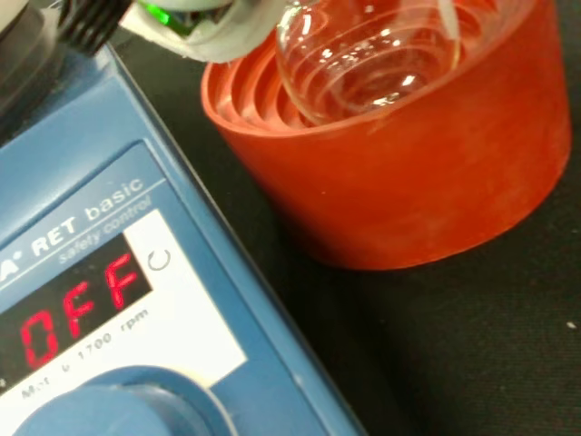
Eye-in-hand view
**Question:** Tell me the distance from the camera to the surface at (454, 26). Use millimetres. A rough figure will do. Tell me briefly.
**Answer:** The camera is 139 millimeters from the surface at (454, 26).

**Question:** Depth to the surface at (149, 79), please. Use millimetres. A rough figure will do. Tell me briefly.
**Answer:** 305 millimeters or so.

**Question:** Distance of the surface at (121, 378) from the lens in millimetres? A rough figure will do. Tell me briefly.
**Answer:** Its depth is about 99 millimeters.

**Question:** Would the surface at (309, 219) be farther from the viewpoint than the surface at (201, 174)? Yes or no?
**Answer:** No.

